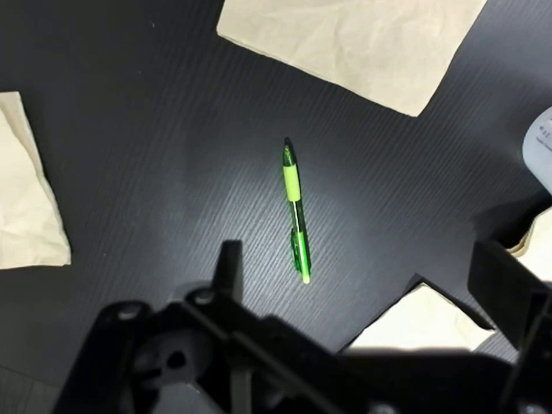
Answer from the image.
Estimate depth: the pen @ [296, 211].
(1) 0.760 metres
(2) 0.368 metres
2
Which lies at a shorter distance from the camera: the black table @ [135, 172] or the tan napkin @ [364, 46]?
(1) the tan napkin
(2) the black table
1
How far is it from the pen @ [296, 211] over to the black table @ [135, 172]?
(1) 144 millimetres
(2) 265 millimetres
1
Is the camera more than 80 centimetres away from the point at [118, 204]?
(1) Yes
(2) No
2
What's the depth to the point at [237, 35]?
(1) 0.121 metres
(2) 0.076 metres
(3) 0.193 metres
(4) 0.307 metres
4
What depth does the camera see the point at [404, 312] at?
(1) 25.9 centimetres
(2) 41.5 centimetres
2
